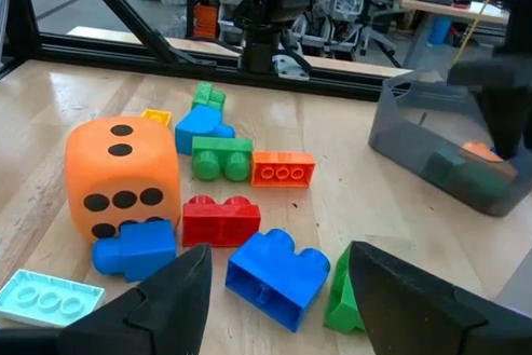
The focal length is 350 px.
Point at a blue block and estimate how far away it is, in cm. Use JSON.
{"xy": [275, 274], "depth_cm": 24.7}
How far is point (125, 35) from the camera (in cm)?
62.7
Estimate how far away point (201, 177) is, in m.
0.361
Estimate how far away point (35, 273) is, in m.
0.244
